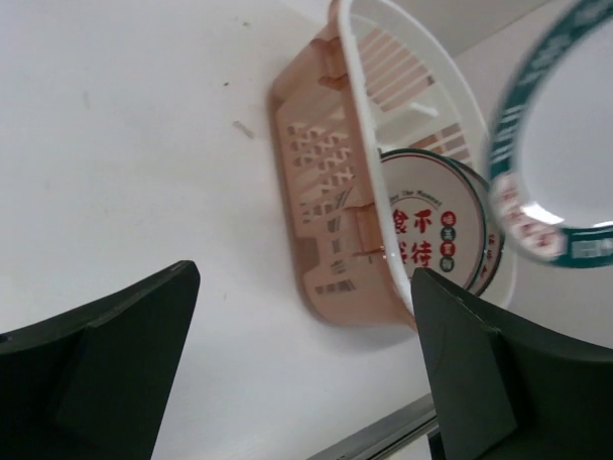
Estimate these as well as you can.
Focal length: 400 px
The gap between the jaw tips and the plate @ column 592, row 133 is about 21.4 centimeters.
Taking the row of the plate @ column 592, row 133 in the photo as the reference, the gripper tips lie below it.
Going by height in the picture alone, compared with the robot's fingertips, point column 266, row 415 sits lower.
